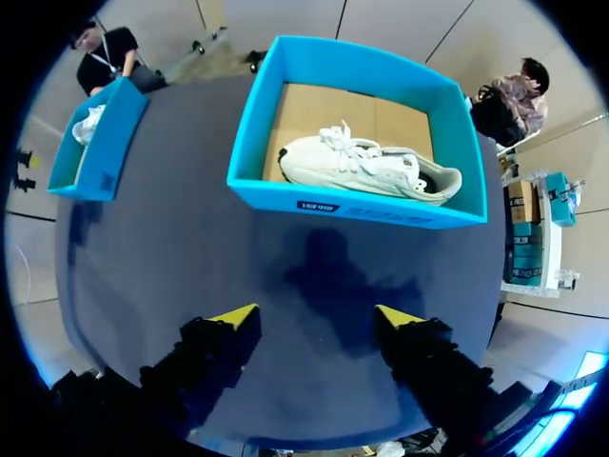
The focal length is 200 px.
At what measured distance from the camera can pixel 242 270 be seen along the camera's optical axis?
0.33 metres

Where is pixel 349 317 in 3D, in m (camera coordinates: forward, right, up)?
(0.342, 0.058, -0.153)

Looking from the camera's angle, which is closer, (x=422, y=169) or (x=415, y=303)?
(x=422, y=169)

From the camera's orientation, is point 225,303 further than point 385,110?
No

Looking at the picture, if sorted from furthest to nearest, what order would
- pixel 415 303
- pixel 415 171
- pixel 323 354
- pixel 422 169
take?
1. pixel 415 303
2. pixel 323 354
3. pixel 422 169
4. pixel 415 171

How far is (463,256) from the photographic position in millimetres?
376

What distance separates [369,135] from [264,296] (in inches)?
14.51

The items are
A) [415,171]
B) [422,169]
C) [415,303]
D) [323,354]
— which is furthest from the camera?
[415,303]

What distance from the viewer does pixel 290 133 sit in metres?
0.35

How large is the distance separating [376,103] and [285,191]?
337mm

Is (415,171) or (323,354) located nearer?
(415,171)

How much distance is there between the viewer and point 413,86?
0.30 meters

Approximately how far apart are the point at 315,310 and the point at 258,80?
37.9 centimetres

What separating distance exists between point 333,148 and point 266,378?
43.8cm

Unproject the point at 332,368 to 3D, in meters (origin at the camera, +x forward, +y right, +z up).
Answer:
(0.333, 0.029, -0.267)

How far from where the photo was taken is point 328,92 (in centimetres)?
35.8

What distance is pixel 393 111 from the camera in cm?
37.2

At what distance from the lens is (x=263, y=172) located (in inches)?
13.24

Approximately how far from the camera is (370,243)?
1.160 ft

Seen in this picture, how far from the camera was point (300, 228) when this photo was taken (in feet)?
1.12

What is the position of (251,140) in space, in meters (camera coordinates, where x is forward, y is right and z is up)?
(0.238, -0.089, 0.126)

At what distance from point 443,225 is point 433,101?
0.30m

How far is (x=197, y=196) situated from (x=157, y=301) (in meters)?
0.24
